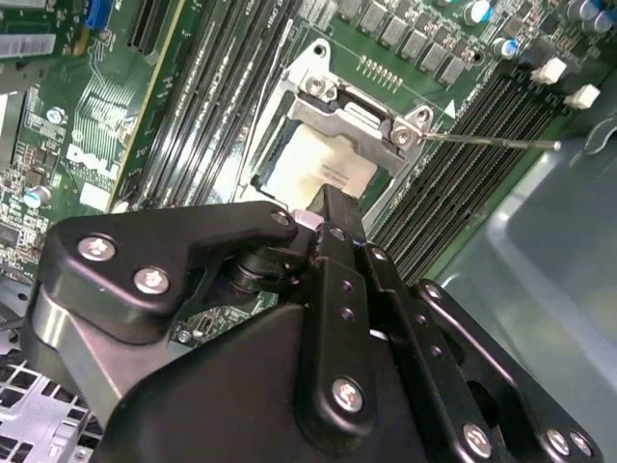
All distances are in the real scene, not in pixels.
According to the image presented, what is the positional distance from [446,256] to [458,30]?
11.4 centimetres

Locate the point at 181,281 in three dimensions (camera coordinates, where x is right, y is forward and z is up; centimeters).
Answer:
(-2.4, 7.3, -1.0)

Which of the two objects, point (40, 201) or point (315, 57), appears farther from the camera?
point (40, 201)

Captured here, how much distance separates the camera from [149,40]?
157mm

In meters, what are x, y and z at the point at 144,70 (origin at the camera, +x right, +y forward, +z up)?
(-0.073, 0.169, 0.071)

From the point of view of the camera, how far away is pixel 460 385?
0.08 metres

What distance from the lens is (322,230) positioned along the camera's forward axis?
12.2 centimetres

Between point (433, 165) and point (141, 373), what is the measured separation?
0.17 meters

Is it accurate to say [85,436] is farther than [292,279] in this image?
Yes

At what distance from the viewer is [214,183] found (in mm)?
193

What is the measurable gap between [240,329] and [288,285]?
0.04 m

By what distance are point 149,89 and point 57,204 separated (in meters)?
0.10

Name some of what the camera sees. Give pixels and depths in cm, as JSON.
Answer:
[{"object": "socket", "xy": [357, 107], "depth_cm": 16.5}]

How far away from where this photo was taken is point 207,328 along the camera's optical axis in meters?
0.23

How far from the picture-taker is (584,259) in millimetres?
150

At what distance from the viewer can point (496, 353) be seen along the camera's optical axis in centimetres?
10.3

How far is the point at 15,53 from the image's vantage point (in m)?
0.12
